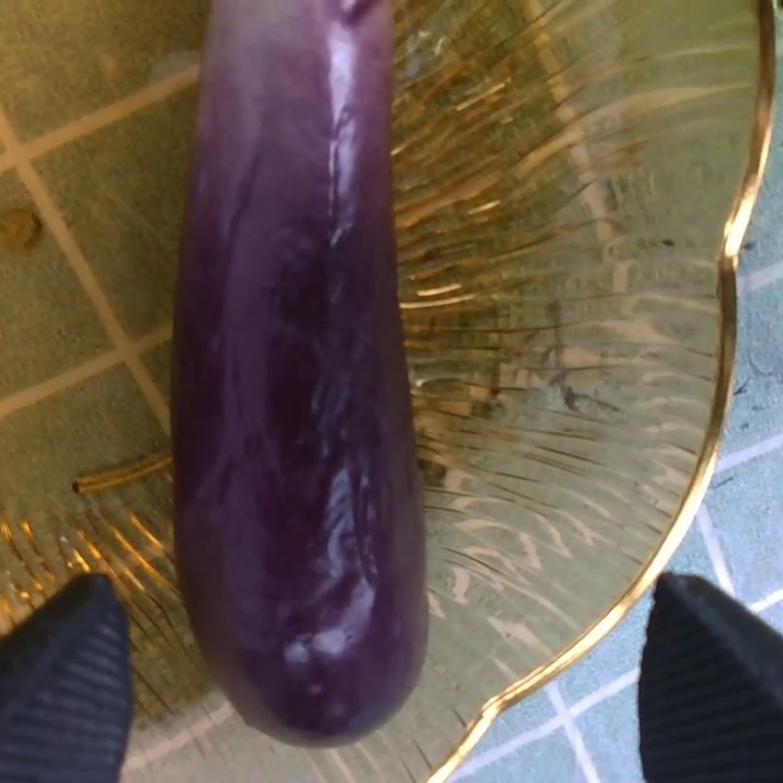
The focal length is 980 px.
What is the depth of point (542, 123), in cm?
17.8
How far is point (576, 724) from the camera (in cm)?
22.6
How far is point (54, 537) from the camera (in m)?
0.19
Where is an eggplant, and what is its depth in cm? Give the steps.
Location: (295, 458)
Opposite edges: (173, 377), (406, 367)
Size in the image = √((406 − 173)² + (377 − 367)²) = 233 px
Actual size ≈ 3.7 cm
Distance = focal length × actual size / size in the image = 980 × 3.7 / 233 = 15.6 cm
